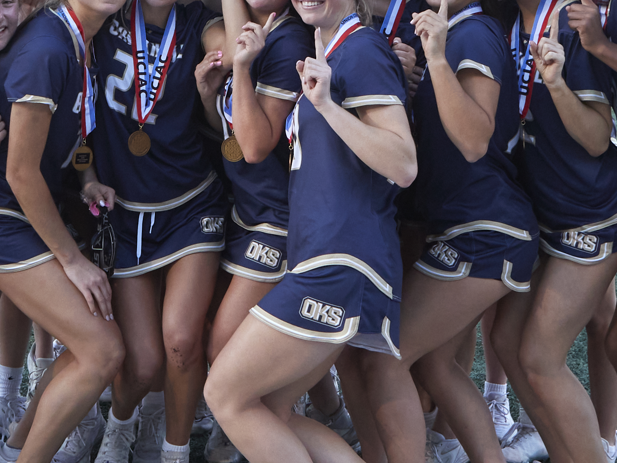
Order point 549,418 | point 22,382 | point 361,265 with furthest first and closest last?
point 22,382 → point 549,418 → point 361,265

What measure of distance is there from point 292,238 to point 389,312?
0.36 m

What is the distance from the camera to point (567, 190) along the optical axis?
3387 mm

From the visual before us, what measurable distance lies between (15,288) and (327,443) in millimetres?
1131

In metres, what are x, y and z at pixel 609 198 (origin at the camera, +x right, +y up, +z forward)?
(0.95, 0.11, 3.37)

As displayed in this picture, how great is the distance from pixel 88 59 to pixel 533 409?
6.26 feet

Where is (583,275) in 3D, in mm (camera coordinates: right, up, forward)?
(876, -133, 3420)

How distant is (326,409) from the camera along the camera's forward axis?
4.34 metres

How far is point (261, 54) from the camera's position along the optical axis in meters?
3.28

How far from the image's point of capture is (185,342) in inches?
135

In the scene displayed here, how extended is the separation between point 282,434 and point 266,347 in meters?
0.32

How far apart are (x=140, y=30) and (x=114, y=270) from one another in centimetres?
85

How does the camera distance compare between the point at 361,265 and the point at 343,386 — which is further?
the point at 343,386

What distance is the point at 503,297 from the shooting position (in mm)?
3506

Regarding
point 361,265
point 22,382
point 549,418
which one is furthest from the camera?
point 22,382

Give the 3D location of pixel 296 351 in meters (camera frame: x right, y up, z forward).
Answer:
(-0.04, -0.35, 2.99)

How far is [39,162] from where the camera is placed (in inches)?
125

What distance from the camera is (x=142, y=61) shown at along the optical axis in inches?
134

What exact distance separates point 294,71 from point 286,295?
74 cm

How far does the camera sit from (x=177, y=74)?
134 inches

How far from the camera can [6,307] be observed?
13.4ft

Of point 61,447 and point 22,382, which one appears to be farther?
point 22,382

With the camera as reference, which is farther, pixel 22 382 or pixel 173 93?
pixel 22 382
